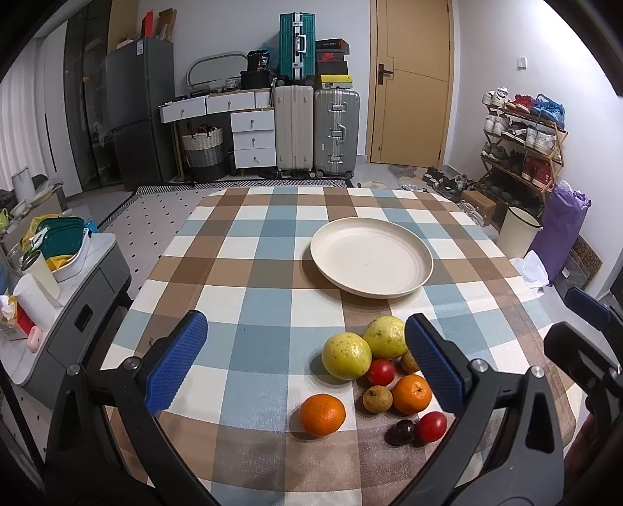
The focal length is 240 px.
<question>If I drew a straight line from the surface at (360, 109) to the surface at (384, 378), how long would it be?</question>
<answer>231.2 cm</answer>
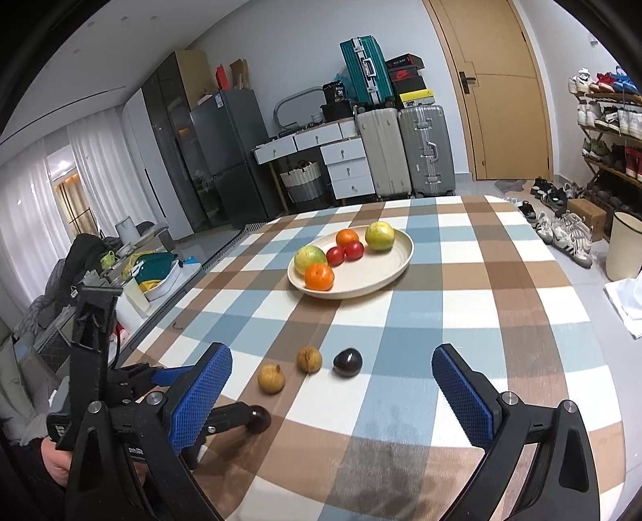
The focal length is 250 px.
<question>If I drew a straight line from the surface at (395, 367) to the surface at (257, 298), how long would it be?</question>
<answer>23.2 cm</answer>
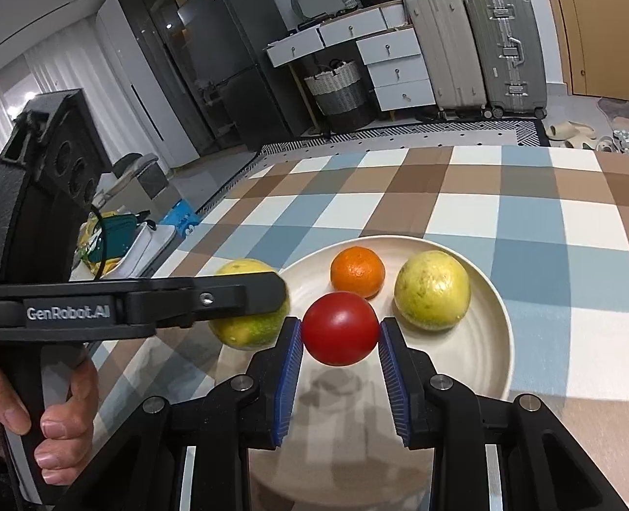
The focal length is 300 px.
<question>If I drew a straight line from the surface at (172, 114) to the surface at (145, 391), how long would it be?</question>
<answer>295.9 cm</answer>
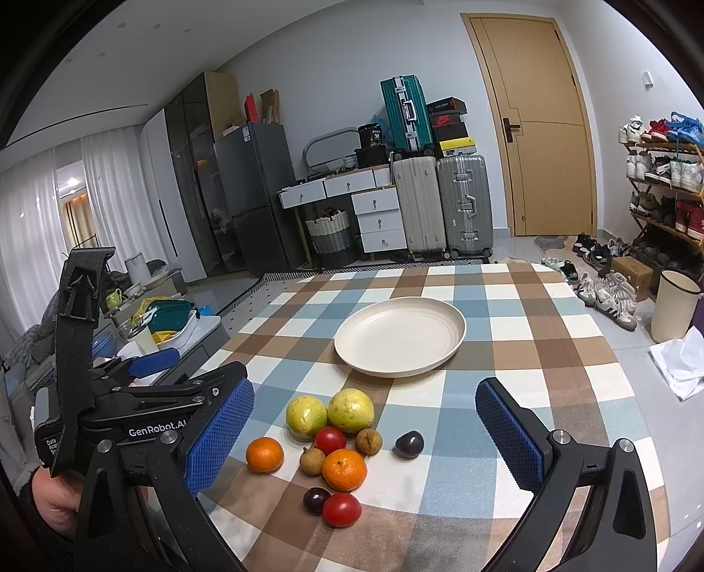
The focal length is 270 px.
<question>If I drew a straight line from the surface at (414, 484) to the surface at (269, 136), how long would it be?</question>
<answer>242.0 cm</answer>
